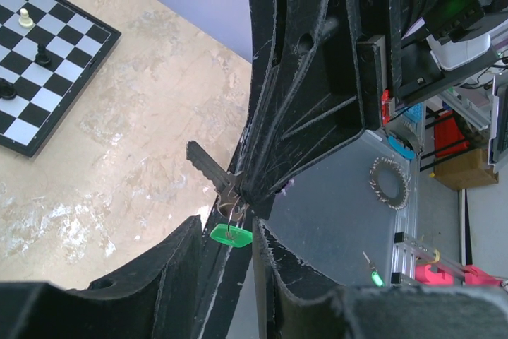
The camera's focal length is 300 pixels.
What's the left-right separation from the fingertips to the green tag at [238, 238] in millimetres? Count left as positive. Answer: -6
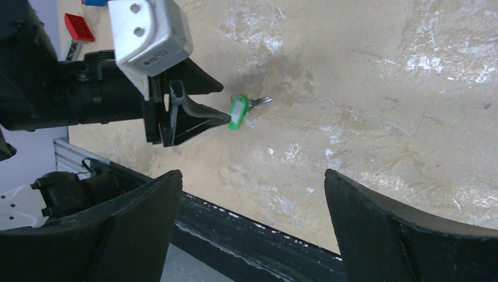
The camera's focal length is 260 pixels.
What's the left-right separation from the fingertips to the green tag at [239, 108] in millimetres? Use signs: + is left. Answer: 17
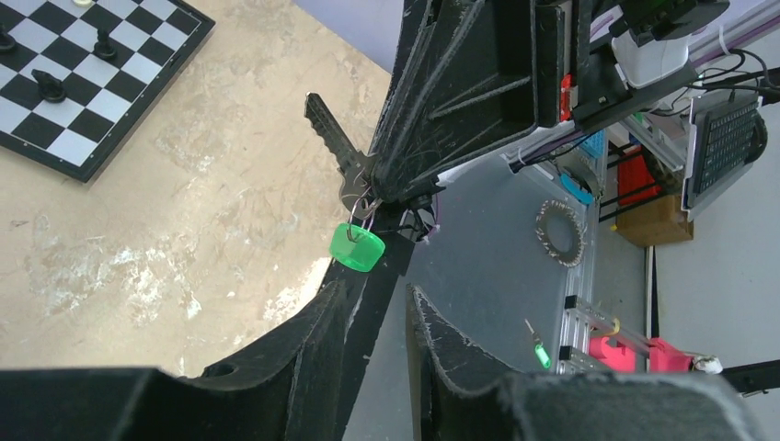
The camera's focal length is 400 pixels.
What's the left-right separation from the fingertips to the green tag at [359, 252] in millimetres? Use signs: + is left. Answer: 6
